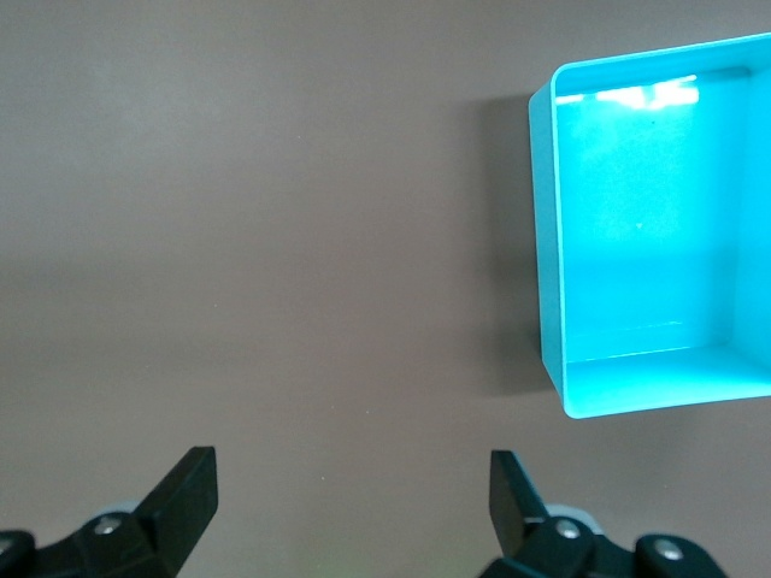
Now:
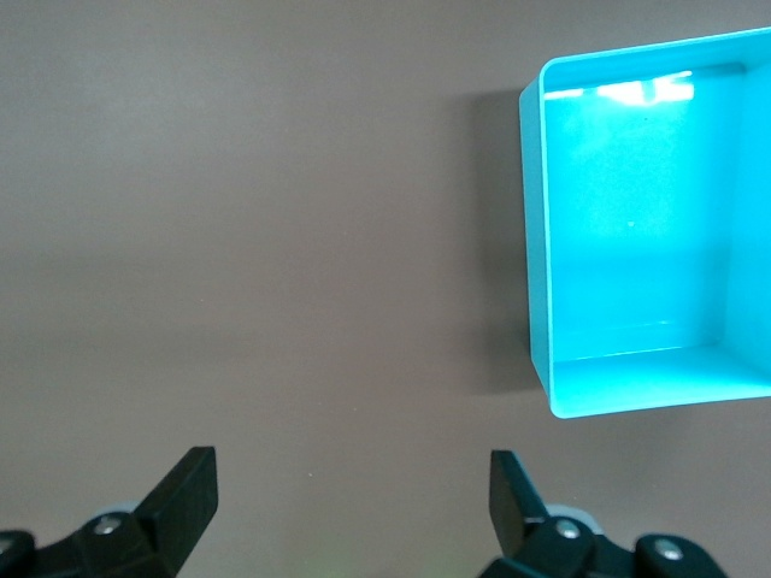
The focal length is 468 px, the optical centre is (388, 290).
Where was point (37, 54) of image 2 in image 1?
[55, 64]
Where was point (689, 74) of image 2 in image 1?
[694, 78]
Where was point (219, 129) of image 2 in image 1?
[233, 136]
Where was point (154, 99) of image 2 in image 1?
[169, 107]
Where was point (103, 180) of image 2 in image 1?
[118, 186]
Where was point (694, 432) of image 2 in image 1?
[704, 432]
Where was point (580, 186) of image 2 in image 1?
[589, 189]
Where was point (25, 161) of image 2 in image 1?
[42, 169]
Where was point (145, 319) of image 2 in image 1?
[158, 324]
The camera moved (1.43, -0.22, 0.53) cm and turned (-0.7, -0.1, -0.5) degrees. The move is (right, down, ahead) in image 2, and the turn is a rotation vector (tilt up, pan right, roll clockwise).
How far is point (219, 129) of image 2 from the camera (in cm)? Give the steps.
Same point in image 1: (233, 136)
Lens distortion: small
Corrected for the turn = (233, 136) rotated by (0.7, 0.1, 0.5) degrees = (235, 128)
Disparity in x = 235 - 219 = 16 px
Pixels from centre = 235 - 388 = -153 px
Depth = (focal length * move right - pixels from centre * move ahead) / disparity = (468 * 1.43 - (-153) * 0.53) / 16 = (669.24 - (-81.09)) / 16 = 750.33 / 16 = 46.9 cm
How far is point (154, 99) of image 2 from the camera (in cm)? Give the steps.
Same point in image 1: (169, 107)
Lens distortion: small
Corrected for the turn = (169, 107) rotated by (0.7, 0.1, 0.5) degrees = (171, 99)
Disparity in x = 171 - 154 = 17 px
Pixels from centre = 171 - 388 = -217 px
Depth = (focal length * move right - pixels from centre * move ahead) / disparity = (468 * 1.43 - (-217) * 0.53) / 17 = (669.24 - (-115.01)) / 17 = 784.25 / 17 = 46.1 cm
